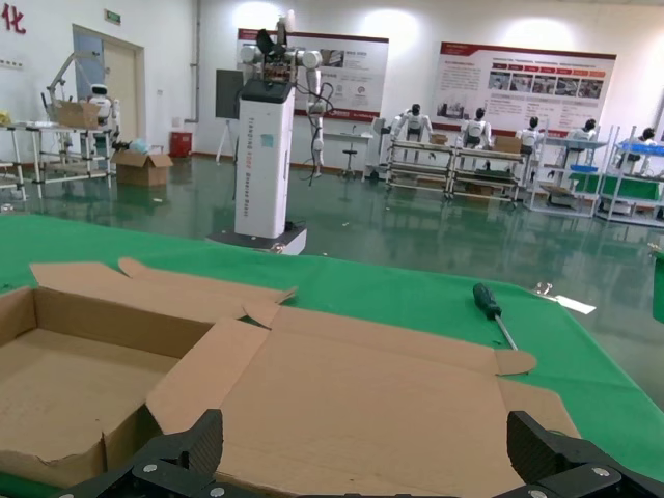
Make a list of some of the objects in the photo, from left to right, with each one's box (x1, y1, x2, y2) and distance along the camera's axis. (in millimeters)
brown cardboard box: [0, 264, 246, 487], 441 mm
white workbench: [0, 122, 111, 198], 4602 mm
brown cardboard box: [56, 101, 101, 130], 4556 mm
white humanoid robot: [88, 84, 120, 141], 5010 mm
brown cardboard box: [111, 150, 173, 186], 5058 mm
open cardboard box: [120, 260, 578, 497], 329 mm
red box: [170, 132, 192, 158], 6581 mm
white humanoid robot: [209, 11, 330, 254], 2562 mm
wall poster: [237, 29, 389, 122], 6265 mm
white humanoid robot: [392, 104, 433, 162], 6062 mm
brown cardboard box: [431, 134, 448, 145], 6036 mm
wall poster: [432, 43, 616, 136], 5997 mm
white humanoid robot: [461, 108, 493, 149], 6006 mm
black screwdriver: [473, 283, 518, 351], 641 mm
brown cardboard box: [493, 136, 521, 154], 5939 mm
white humanoid robot: [516, 116, 543, 184], 5770 mm
white humanoid robot: [557, 119, 597, 168], 5689 mm
white humanoid robot: [615, 128, 657, 175], 5317 mm

